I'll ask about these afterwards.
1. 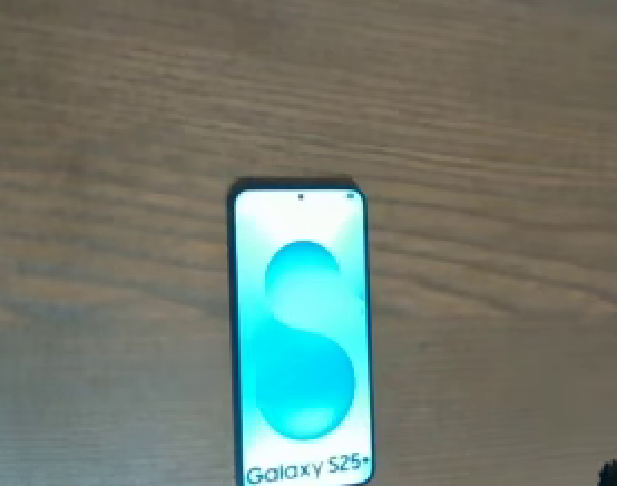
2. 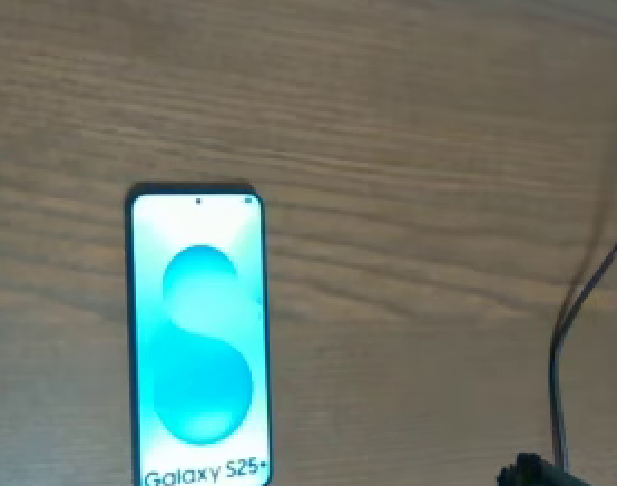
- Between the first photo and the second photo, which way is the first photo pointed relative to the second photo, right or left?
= left
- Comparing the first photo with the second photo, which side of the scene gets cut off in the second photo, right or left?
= left
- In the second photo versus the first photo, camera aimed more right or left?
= right
